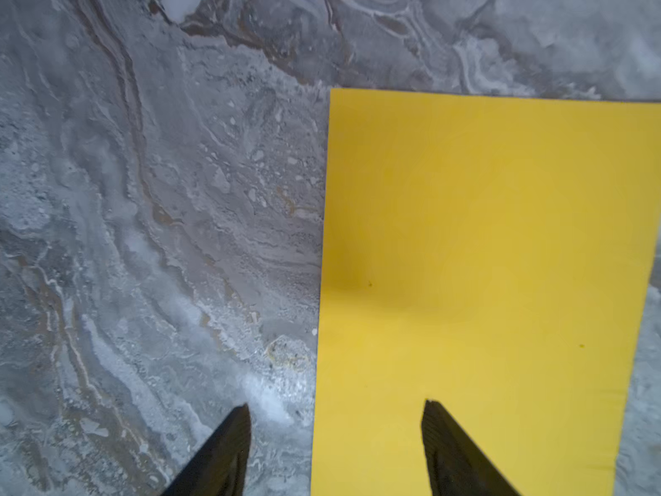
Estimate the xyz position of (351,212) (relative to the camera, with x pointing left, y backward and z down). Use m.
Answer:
(-0.009, -0.126, -0.015)

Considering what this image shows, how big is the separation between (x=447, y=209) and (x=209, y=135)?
109mm

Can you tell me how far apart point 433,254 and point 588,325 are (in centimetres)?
7.6

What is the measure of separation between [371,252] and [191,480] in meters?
0.094

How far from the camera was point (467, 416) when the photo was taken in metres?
0.132

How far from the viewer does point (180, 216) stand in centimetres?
13.2

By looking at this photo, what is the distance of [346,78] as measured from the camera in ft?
0.395

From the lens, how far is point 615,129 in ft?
0.374

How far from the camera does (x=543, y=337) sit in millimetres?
125

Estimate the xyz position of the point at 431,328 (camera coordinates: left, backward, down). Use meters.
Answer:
(-0.047, -0.129, 0.035)

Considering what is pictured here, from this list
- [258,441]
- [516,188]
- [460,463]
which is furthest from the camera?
[258,441]

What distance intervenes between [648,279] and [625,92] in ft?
0.244

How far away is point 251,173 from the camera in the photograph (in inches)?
5.03

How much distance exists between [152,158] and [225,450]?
0.384ft

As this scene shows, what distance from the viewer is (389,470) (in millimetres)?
138

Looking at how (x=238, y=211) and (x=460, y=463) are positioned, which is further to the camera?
(x=238, y=211)

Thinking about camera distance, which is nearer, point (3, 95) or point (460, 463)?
point (460, 463)

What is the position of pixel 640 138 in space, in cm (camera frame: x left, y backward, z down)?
(-12.7, -11.4, -4.2)

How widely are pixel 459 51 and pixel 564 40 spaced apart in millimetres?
41

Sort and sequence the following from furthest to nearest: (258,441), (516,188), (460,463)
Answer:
(258,441) > (516,188) > (460,463)

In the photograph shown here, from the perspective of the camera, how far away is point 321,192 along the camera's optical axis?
12.6 centimetres

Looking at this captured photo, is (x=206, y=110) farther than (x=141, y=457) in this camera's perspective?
No

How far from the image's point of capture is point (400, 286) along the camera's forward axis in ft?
0.420
